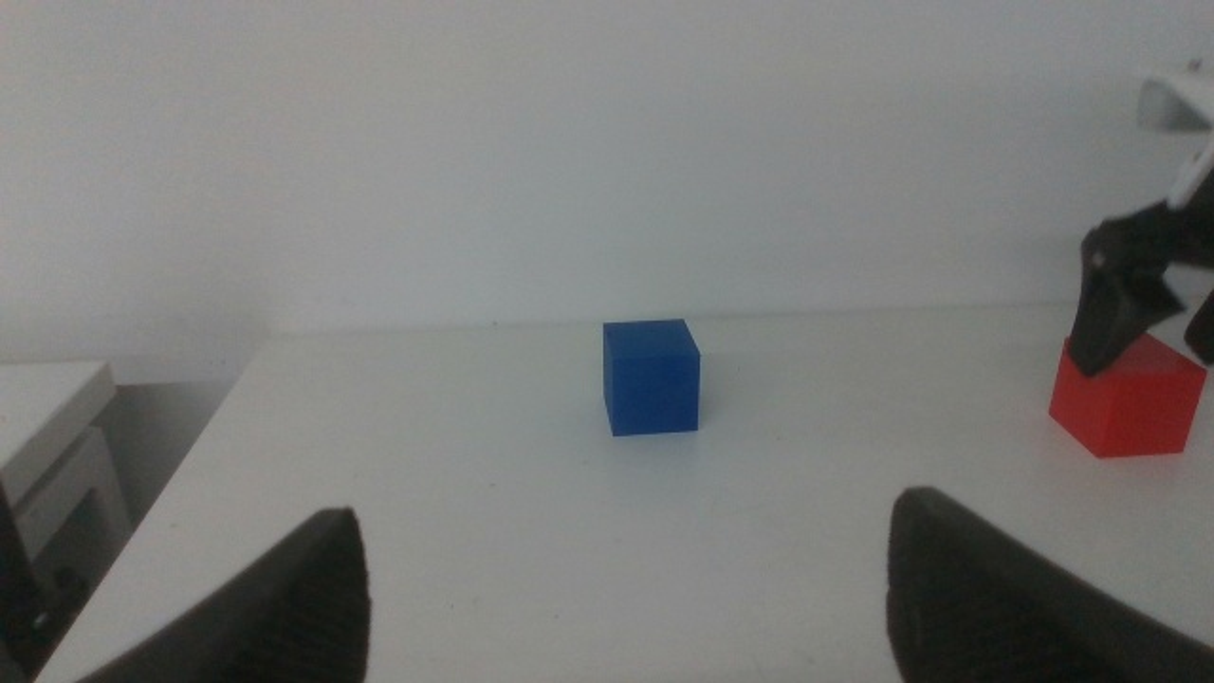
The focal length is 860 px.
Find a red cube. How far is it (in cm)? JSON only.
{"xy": [1123, 408], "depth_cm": 45.6}
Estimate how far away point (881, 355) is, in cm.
59.6
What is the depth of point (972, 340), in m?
0.613
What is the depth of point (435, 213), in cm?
62.1
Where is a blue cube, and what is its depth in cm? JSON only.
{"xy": [651, 353], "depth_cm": 48.6}
